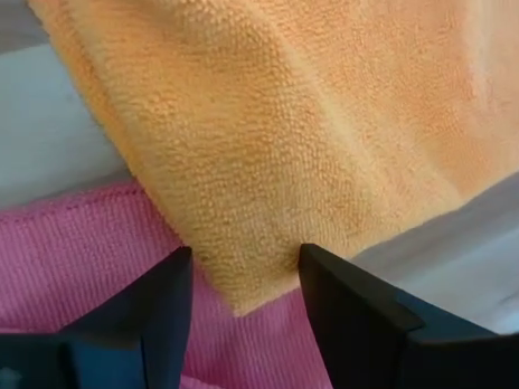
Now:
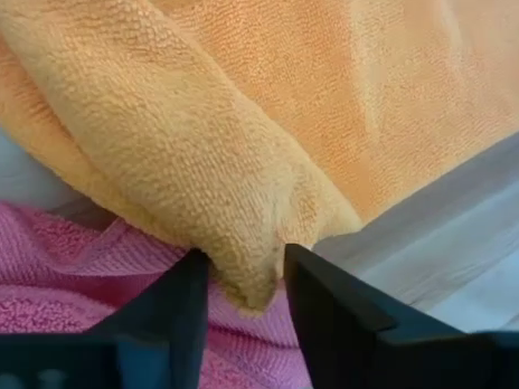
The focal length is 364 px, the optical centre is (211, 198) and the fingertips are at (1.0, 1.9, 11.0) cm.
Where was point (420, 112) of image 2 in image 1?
out of view
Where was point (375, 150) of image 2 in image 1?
[483, 116]
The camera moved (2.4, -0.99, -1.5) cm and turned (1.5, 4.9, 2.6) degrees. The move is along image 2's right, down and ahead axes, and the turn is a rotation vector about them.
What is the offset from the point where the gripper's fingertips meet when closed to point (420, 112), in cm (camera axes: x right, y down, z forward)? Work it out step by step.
In image 1: out of view, so can't triangulate
Depth by eye ≈ 18.6 cm
Right of the camera ≈ 10.8 cm
Down from the camera ≈ -4.5 cm
Offset = (right, down, depth) − fingertips = (10.8, -4.5, 18.6) − (1.0, 1.9, 11.0) = (9.8, -6.4, 7.6) cm
Is that point where the fingertips would close? no
